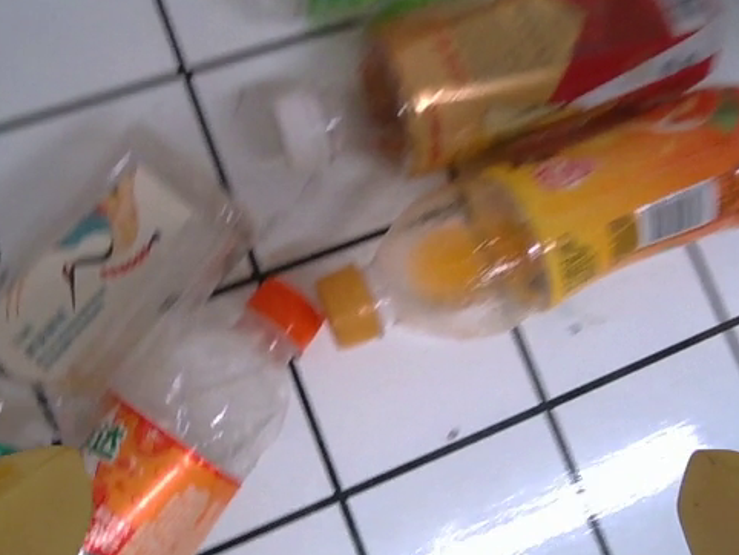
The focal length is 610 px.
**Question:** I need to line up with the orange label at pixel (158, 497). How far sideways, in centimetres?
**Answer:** Approximately 7 cm left.

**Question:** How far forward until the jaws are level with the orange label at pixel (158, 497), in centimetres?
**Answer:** Something like 7 cm.

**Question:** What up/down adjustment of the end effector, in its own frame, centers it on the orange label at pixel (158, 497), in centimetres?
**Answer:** It's 9 cm down in the gripper's frame.

